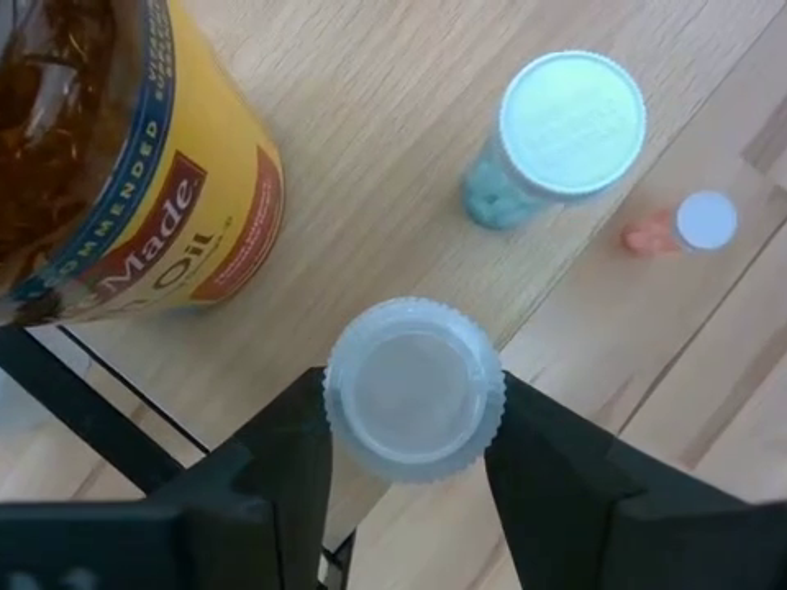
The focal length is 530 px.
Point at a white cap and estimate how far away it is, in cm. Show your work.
Pixel: (413, 389)
Edges: (414, 297), (414, 481)
Size in pixels = 481 - 297 = 184 px
Physical size: about 3.0 cm
Distance = focal length * physical size / size in pixels = 530 * 3.0 / 184 = 8.6 cm
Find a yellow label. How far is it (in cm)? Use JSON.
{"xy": [210, 161], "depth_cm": 9.3}
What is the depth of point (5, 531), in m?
0.04
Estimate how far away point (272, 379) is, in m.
0.16
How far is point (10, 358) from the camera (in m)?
0.13
